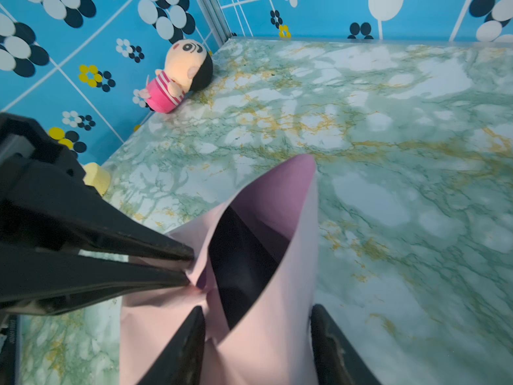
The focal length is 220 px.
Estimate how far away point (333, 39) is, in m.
0.43
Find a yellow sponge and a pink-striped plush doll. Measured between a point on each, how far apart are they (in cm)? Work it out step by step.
Yellow sponge: at (98, 176), depth ≈ 46.7 cm
Pink-striped plush doll: at (185, 75), depth ≈ 47.9 cm
Gap in the image plane ≈ 27.6 cm
Depth gap = 47.9 − 46.7 = 1.2 cm
Straight-line distance = √(gap in the image plane² + depth gap²) = √(27.6² + 1.2²) = 27.6 cm
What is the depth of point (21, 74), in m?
0.46
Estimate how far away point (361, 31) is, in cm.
40.7
